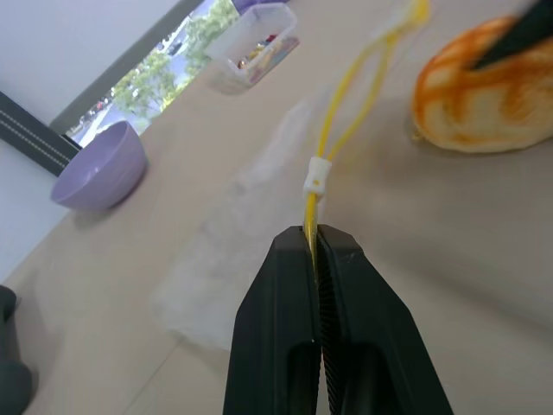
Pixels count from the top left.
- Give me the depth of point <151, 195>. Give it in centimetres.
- Looks like 41.4 centimetres.
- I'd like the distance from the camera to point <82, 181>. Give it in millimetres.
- That's 476 millimetres.
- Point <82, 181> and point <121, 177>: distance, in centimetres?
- Approximately 10.3 centimetres.
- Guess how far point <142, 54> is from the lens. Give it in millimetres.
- Approximately 759 millimetres.
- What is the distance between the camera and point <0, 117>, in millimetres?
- 600 millimetres.
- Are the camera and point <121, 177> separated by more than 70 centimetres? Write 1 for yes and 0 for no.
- 0
